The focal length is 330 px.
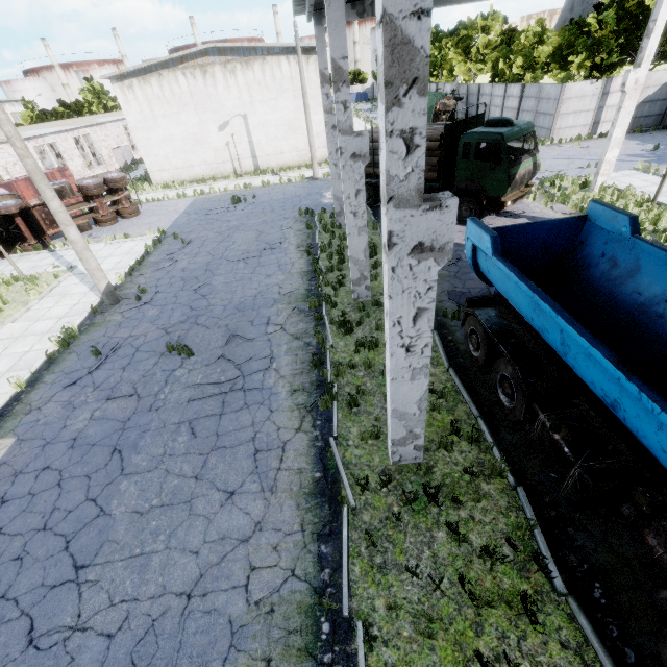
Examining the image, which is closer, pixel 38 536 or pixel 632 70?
pixel 38 536

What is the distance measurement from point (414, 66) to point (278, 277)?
10846 mm

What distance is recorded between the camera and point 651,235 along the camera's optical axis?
41.0ft

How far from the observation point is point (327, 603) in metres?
4.70

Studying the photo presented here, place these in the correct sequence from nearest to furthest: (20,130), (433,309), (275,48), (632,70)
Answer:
(433,309) → (632,70) → (275,48) → (20,130)

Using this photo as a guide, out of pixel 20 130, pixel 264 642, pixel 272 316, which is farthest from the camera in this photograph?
pixel 20 130

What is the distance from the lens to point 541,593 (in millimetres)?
4664

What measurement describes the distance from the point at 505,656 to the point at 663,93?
3748 centimetres

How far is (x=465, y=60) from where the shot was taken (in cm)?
4212

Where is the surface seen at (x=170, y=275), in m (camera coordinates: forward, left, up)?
(14.63, 7.16, 2.54)

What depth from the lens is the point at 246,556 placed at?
18.0 feet

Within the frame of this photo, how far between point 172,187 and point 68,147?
46.3 ft

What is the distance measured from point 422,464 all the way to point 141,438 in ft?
20.5

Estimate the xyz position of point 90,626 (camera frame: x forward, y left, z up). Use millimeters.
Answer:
(4961, 3620, -4364)

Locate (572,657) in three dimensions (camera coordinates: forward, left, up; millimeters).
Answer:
(4145, -2972, -4021)

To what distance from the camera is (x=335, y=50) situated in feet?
23.9

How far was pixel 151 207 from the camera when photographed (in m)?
24.6

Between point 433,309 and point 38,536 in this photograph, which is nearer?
point 433,309

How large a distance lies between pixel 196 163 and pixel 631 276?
3198cm

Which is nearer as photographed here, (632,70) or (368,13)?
(368,13)

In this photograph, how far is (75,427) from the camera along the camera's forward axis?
26.8ft

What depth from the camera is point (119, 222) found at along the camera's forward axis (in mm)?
22438

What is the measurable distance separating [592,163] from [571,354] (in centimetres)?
2292
